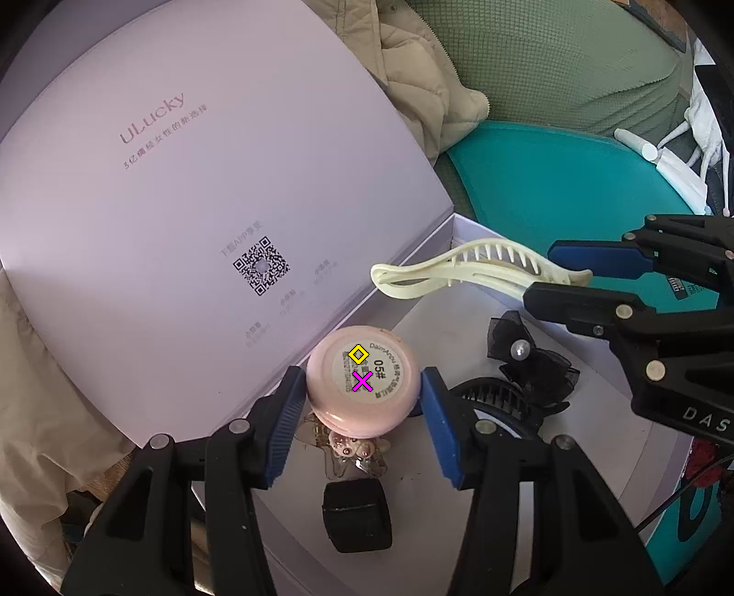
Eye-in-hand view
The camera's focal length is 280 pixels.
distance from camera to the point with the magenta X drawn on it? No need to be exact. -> 109 millimetres
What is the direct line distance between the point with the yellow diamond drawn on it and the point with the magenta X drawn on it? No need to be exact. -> 12 millimetres
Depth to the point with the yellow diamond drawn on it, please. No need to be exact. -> 115 millimetres
